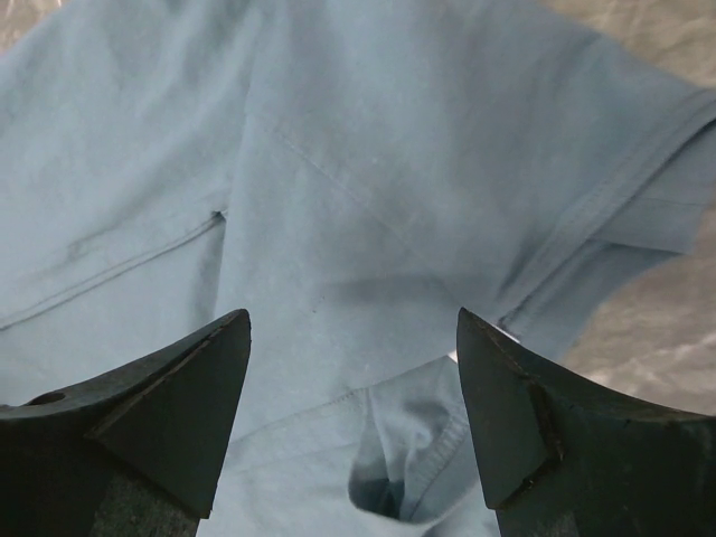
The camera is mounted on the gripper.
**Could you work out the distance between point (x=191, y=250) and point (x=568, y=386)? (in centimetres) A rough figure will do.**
about 20 centimetres

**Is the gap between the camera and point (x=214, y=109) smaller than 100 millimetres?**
no

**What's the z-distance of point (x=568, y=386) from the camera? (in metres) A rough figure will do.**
about 0.08 metres

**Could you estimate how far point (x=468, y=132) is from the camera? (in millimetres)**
about 184 millimetres

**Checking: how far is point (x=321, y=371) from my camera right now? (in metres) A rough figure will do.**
about 0.23 metres

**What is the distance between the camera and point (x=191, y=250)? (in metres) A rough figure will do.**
about 0.23 metres

